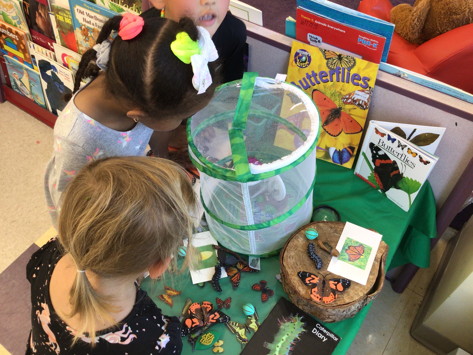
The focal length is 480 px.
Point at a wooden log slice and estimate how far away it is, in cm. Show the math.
Location: (304, 263)
Opposite edges: (283, 247), (371, 300)
Size in the image = √((371 − 283)² + (300 − 247)²) = 103 px
Actual size ≈ 22.5 cm
Distance from the camera = focal length × actual size ÷ size in the image = 480 × 22.5 ÷ 103 = 104.9 cm
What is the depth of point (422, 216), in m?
1.35
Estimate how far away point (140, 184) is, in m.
0.89
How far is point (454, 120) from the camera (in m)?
1.14
